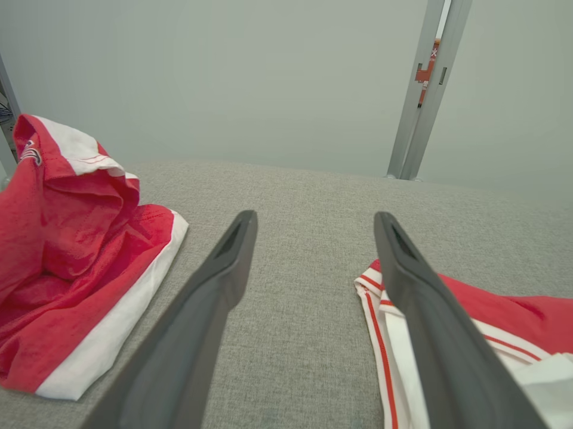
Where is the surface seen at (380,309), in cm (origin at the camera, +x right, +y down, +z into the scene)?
(7.0, 7.0, 21.3)

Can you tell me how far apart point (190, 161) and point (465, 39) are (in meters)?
0.585

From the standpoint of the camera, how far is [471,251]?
0.277 meters

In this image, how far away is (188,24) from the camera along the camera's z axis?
60.1 centimetres

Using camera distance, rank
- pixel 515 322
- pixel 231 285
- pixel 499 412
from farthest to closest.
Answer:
pixel 515 322, pixel 231 285, pixel 499 412

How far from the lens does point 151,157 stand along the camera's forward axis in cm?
79.2

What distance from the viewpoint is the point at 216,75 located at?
653mm

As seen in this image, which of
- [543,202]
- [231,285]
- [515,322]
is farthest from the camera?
[543,202]

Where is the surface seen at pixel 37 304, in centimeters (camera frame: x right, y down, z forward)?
(-15.3, 5.6, 18.2)

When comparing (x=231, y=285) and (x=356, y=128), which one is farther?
(x=356, y=128)

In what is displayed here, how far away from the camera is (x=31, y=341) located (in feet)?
0.545

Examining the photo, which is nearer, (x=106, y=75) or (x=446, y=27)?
(x=446, y=27)

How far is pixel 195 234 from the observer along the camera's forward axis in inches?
11.36

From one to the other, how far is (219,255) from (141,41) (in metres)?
0.737

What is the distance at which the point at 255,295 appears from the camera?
230 mm

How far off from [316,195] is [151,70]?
55.5cm

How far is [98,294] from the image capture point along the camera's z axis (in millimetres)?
194

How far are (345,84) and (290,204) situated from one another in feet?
1.368

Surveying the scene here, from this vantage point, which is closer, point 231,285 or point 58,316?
point 231,285

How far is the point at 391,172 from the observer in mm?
726

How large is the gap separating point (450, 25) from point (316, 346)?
65.3cm

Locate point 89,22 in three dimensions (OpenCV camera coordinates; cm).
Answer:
(-43.2, -42.0, 62.3)

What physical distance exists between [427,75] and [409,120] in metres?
0.100
